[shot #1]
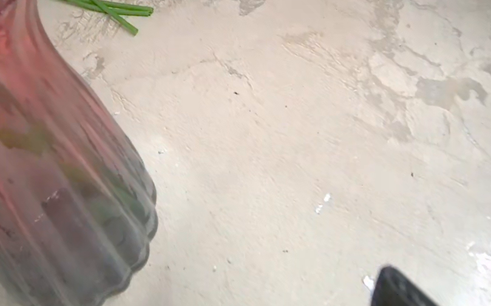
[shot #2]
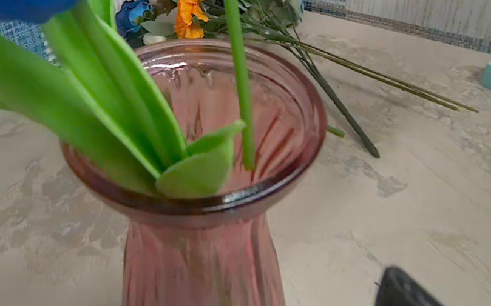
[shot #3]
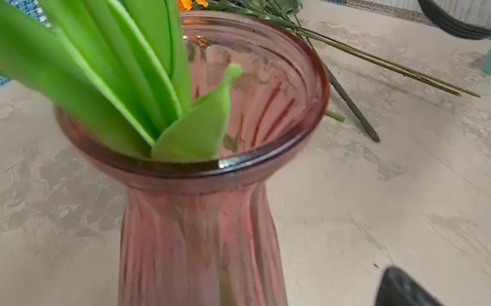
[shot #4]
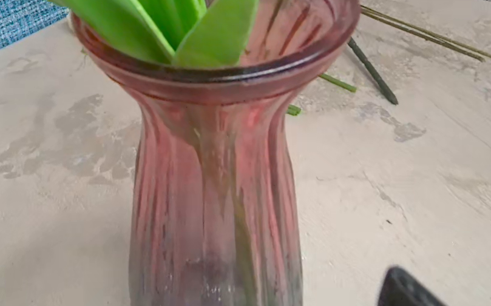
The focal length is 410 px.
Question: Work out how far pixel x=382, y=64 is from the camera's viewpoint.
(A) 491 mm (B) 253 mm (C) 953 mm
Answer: (A) 491 mm

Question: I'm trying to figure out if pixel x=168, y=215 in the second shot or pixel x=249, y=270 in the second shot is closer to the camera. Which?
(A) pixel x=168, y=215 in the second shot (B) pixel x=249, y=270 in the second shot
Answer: (A) pixel x=168, y=215 in the second shot

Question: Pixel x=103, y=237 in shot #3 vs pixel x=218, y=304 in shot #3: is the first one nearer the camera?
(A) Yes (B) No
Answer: (B) No

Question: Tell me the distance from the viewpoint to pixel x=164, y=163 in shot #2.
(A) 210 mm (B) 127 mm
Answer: (B) 127 mm

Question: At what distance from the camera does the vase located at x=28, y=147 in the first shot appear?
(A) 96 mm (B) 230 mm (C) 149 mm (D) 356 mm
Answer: (C) 149 mm

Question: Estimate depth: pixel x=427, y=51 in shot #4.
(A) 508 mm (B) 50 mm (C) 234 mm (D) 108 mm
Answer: (A) 508 mm

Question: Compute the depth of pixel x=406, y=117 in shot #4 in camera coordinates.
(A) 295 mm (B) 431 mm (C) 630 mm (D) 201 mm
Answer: (B) 431 mm

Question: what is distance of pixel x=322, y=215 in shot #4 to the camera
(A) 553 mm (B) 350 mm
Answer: (B) 350 mm

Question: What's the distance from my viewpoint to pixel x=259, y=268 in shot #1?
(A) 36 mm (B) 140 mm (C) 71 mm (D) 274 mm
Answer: (D) 274 mm

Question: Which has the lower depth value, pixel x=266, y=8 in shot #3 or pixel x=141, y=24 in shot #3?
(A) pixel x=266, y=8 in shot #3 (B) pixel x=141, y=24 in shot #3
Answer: (B) pixel x=141, y=24 in shot #3

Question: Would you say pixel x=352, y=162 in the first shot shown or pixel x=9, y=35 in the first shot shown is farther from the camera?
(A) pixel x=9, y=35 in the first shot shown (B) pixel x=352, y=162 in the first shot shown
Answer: (B) pixel x=352, y=162 in the first shot shown

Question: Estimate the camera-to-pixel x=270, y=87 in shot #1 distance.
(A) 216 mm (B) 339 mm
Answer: (B) 339 mm

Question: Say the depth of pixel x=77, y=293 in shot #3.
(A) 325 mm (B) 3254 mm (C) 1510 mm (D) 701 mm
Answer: (A) 325 mm

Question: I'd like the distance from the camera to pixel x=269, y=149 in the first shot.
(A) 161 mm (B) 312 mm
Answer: (B) 312 mm

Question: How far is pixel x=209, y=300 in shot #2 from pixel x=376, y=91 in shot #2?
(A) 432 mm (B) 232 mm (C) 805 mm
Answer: (A) 432 mm

